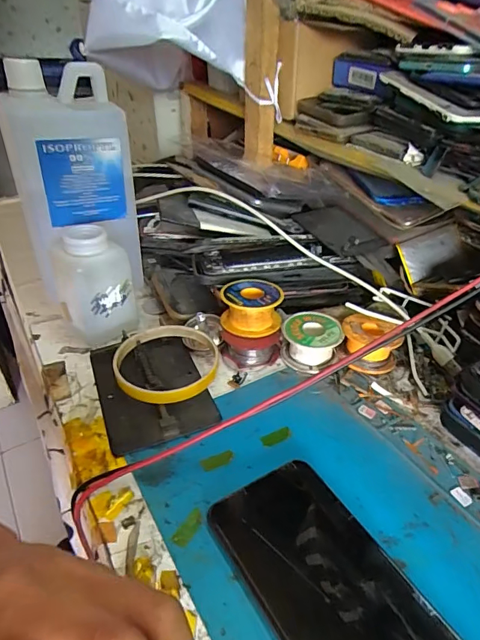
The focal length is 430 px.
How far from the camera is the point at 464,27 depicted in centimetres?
36.1

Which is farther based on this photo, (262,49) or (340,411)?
(262,49)

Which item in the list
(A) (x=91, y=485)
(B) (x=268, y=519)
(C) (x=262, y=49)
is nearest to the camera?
(A) (x=91, y=485)

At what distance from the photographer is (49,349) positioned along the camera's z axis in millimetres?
400

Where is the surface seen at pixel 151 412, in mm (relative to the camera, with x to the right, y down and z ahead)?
(-65, 70, 325)

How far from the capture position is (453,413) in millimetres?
294

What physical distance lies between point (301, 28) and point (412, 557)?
460 mm

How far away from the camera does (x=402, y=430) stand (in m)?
0.317

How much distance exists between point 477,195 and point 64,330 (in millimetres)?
369

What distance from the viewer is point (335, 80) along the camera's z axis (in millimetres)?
470

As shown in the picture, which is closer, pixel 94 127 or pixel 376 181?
pixel 94 127

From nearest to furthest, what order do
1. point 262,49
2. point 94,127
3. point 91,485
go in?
point 91,485
point 94,127
point 262,49

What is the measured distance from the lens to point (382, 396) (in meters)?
0.344

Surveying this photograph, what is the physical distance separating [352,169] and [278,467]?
299 mm

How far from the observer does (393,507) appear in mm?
266

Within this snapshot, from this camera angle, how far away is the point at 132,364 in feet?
1.197

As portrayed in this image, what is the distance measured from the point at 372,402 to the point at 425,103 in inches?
9.99

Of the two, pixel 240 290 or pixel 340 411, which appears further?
pixel 240 290

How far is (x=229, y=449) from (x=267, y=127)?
1.188 ft

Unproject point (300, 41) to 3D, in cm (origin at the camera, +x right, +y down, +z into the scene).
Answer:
(6.1, -27.6, 43.0)

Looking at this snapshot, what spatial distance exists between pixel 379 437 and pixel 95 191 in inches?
12.81

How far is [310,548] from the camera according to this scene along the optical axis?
0.852m

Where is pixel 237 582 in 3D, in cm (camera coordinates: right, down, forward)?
(-0.1, 14.2, 23.1)
